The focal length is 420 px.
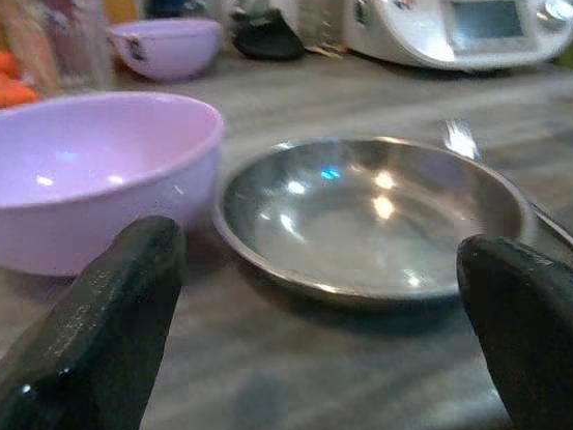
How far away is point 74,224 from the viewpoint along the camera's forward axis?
0.477 feet

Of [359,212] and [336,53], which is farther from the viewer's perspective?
[336,53]

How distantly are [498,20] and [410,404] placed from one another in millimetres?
532

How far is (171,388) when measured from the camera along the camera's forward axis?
0.488ft

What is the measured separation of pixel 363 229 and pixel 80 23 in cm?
29.3

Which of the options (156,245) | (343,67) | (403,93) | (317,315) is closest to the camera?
(156,245)

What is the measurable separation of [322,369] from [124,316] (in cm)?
10.5

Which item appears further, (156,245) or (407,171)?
(407,171)

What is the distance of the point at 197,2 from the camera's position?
1.955 feet

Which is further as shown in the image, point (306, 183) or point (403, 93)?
point (403, 93)

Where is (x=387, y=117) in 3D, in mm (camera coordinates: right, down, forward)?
(96, -93, 401)

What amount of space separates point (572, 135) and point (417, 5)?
25.1 cm

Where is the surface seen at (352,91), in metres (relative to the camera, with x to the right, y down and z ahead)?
(0.076, -0.141, 0.480)

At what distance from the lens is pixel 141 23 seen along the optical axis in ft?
1.833

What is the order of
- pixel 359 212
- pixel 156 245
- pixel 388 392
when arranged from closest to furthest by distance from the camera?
pixel 156 245, pixel 388 392, pixel 359 212

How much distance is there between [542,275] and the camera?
73mm

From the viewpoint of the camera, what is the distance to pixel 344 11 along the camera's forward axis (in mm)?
631

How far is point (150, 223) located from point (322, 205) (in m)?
0.154

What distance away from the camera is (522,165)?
304 millimetres

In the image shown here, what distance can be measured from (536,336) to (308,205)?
169 millimetres

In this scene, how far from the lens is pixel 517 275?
77 mm

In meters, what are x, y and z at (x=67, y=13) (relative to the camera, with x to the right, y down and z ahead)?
(-0.175, -0.161, 0.339)

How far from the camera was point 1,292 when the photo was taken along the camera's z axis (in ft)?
0.638
